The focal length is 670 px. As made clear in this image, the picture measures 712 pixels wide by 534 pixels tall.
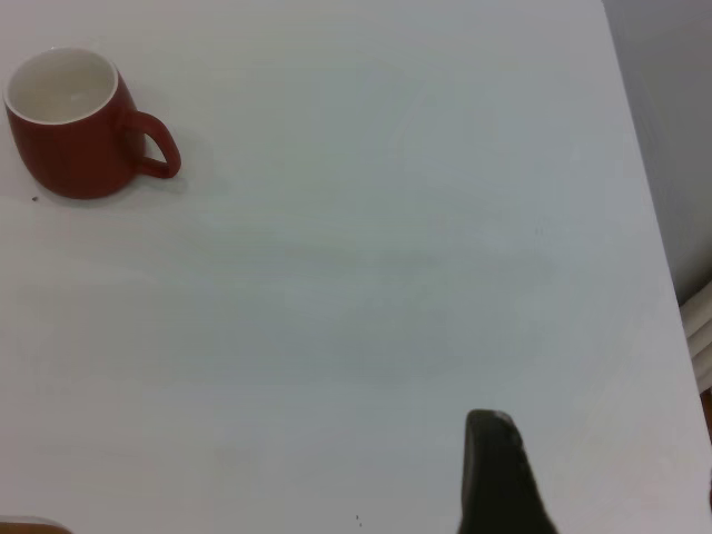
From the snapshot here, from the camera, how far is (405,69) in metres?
0.646

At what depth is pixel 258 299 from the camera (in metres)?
0.514

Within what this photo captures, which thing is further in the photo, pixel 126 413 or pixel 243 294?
pixel 243 294

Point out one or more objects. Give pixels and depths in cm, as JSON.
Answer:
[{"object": "mug", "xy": [72, 121], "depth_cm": 47.1}]

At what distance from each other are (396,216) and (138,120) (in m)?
0.213

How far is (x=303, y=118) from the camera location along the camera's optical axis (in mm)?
607

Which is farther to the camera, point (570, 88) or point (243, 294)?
point (570, 88)

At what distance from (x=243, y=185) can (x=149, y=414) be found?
0.668 ft

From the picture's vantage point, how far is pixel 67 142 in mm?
482

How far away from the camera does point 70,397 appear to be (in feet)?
1.529

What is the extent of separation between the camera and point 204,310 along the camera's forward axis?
50.6cm

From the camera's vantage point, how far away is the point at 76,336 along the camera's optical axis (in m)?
0.489

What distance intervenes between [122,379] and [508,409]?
0.893 ft

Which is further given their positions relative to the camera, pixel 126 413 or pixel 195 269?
pixel 195 269

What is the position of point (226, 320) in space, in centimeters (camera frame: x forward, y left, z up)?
(50.3, 9.2, -3.6)

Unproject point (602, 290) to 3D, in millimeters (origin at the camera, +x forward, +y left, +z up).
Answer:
(537, -199, -14)

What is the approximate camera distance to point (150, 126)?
503mm

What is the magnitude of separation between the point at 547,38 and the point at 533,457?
42.6 centimetres
